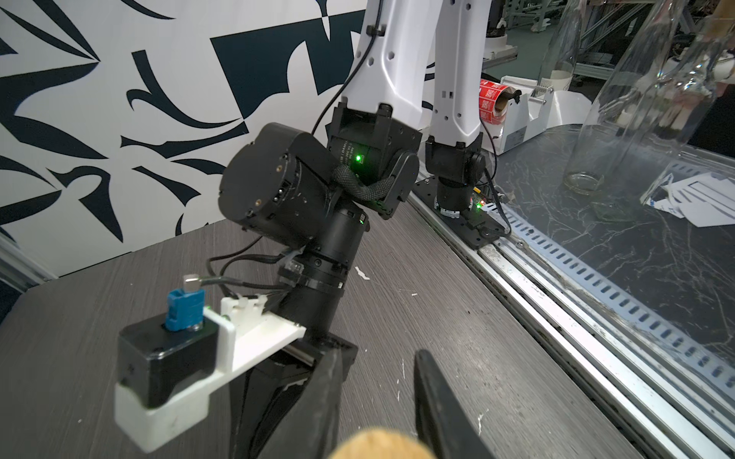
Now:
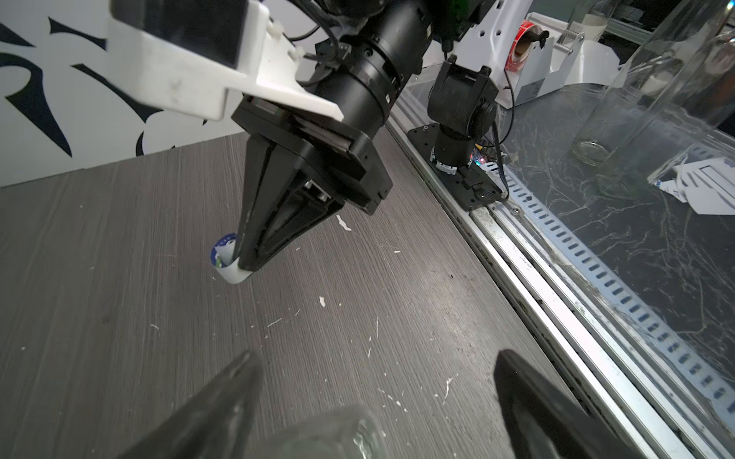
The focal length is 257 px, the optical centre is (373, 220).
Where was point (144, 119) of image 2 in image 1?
[184, 203]
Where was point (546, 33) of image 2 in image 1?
[518, 92]
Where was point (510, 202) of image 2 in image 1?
[514, 237]
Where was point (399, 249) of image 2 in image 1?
[416, 292]
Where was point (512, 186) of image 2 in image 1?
[513, 222]
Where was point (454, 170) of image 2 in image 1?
[457, 214]
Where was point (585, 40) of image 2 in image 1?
[556, 91]
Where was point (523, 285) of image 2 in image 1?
[540, 314]
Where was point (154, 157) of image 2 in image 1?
[192, 234]
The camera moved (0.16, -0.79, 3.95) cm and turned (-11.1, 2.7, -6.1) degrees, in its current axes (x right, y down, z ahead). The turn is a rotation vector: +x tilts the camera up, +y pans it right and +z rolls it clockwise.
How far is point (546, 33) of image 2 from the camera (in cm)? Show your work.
In image 1: (518, 92)
Lens distortion: small, but non-square pixels can throw off triangulation
Depth by eye ~ 45.2 cm
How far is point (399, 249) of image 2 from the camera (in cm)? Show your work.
In image 1: (416, 292)
Lens distortion: small
Corrected for the turn = (416, 292) rotated by (11.1, -2.7, 6.1) degrees = (397, 244)
Shift in y = 244 - 249 = -5 px, too small to triangulate
Depth by eye ~ 35.0 cm
